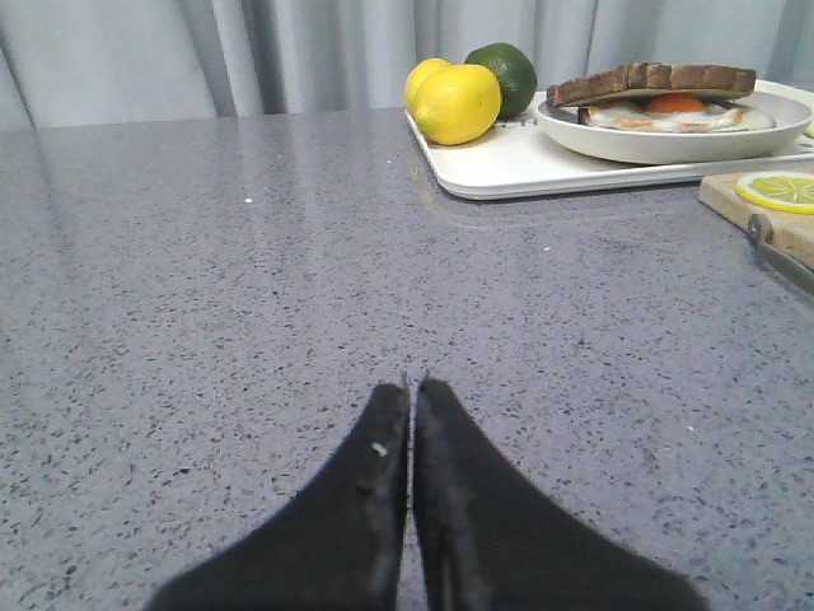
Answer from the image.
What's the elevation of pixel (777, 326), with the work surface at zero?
approx. 0 cm
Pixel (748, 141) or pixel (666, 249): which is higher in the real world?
pixel (748, 141)
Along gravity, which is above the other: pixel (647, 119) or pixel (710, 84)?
pixel (710, 84)
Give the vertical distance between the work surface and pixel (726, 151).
approx. 2 cm
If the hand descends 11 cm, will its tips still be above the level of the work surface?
no
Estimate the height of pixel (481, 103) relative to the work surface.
approx. 3 cm
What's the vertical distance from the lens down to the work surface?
approx. 15 cm
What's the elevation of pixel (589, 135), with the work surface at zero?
approx. 3 cm
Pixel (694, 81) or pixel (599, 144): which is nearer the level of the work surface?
pixel (599, 144)
